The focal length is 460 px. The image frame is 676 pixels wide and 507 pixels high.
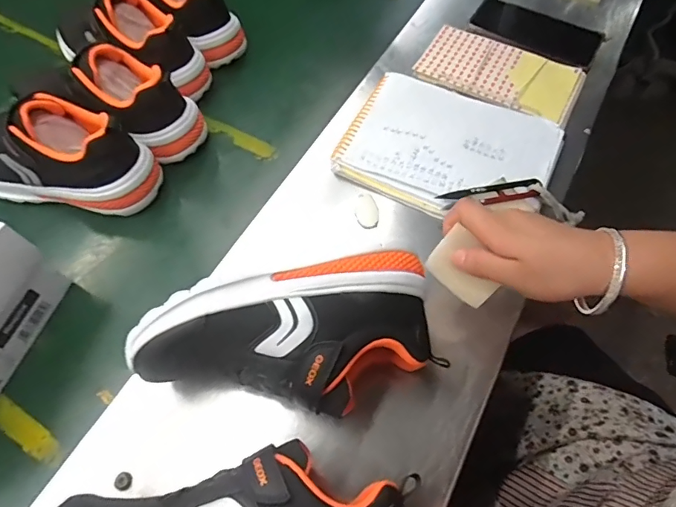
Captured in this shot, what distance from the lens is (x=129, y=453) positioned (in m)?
0.396

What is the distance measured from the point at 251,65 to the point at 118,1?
170mm

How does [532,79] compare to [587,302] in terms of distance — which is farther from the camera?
[532,79]

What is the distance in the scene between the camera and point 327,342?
1.069 feet

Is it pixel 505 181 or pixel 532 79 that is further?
pixel 532 79

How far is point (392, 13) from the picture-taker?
2.324 feet

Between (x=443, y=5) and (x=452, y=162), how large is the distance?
10.56 inches

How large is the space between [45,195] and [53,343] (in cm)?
15.6

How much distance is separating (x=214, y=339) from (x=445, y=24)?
0.494 metres

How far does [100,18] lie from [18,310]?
1.084 feet

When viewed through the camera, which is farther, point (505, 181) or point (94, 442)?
point (505, 181)

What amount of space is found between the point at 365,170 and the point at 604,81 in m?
0.321

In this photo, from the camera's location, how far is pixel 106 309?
0.516 meters

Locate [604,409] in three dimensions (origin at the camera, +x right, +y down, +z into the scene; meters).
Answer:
(0.263, 0.153, 0.453)

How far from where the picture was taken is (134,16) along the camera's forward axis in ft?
1.807

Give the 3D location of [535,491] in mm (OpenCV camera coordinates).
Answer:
(182, 217, 430)

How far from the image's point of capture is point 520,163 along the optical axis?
1.536 ft

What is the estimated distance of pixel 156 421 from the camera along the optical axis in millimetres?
412

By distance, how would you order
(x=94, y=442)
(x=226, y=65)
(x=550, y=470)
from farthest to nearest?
(x=226, y=65) → (x=550, y=470) → (x=94, y=442)

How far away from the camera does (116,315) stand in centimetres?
52.7

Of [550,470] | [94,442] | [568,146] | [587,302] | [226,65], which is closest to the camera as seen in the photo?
[587,302]

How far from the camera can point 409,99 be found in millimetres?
509

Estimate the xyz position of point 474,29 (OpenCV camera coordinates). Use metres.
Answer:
(0.178, -0.292, 0.574)
